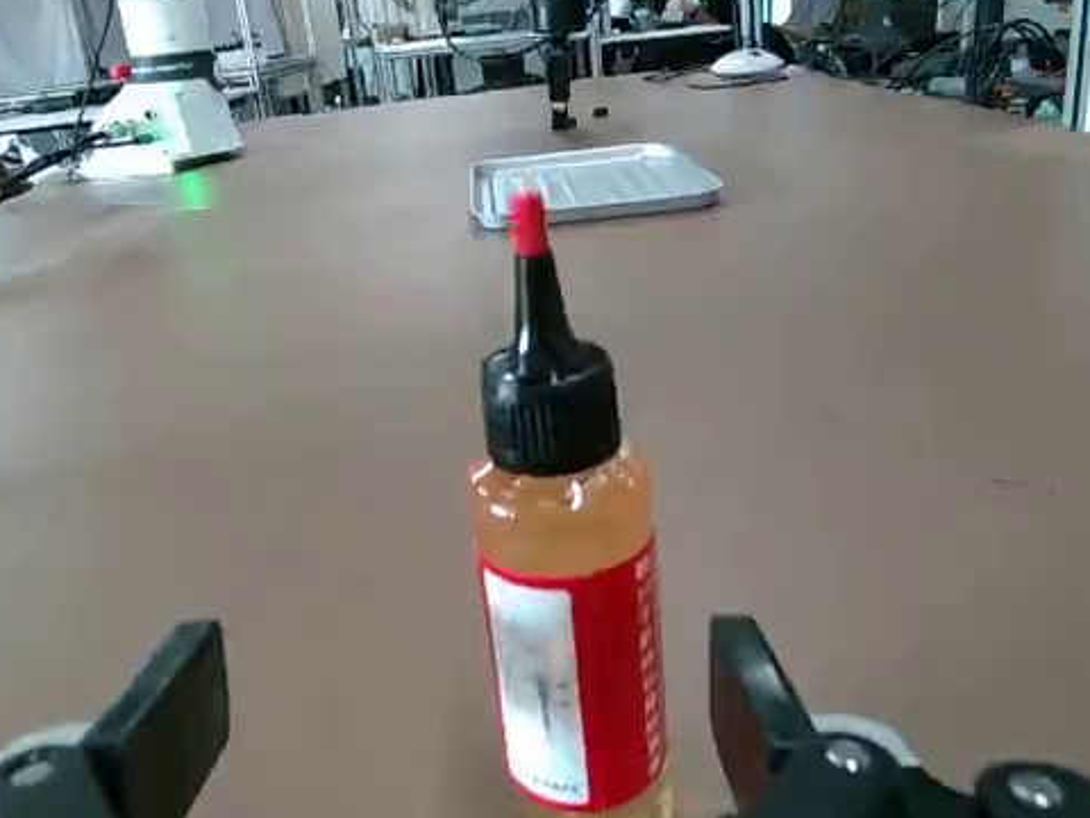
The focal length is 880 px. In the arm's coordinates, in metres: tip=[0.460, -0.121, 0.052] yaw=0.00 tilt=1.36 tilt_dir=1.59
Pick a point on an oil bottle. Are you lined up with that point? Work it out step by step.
Oil bottle: pixel (566, 587)
Spot straight below the gripper: (475, 625)
Error right in the image ≈ 0.017 m
Error up in the image ≈ -0.011 m, ignoring height (the point only appears above the landing spot because of the viewpoint)
Image right, in the arm's axes = (cos(yaw), sin(yaw)) = (cos(0.00), sin(0.00)) = (1.000, 0.000)
Image up, in the arm's axes = (-sin(yaw), cos(yaw)) = (0.000, 1.000)
Move = error right × image right + error up × image up = 0.017 × (1.000, 0.000) + (-0.011) × (0.000, 1.000) = (0.017, -0.011) m
New position = tip + move = (0.460, -0.121) + (0.017, -0.011) = (0.477, -0.132) m
Length of the move = √(0.017² + (-0.011)²) = 0.02025 m
Lined up (within 0.02 m)? 0.02025 ≥ 0.02, so no
